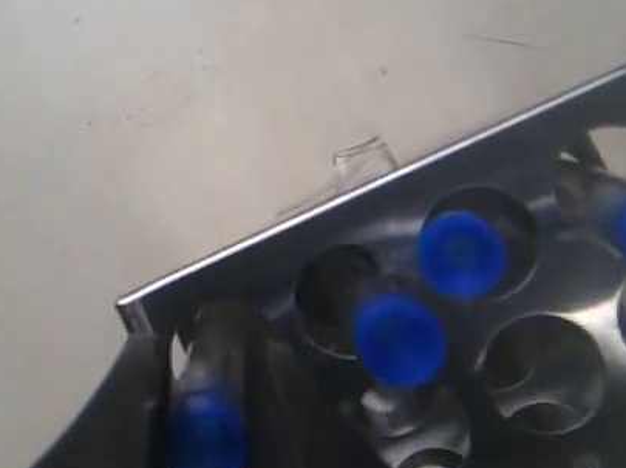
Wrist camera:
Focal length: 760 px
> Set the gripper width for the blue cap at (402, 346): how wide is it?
approx. 0.6 in
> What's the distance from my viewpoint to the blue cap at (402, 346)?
approx. 4.3 in
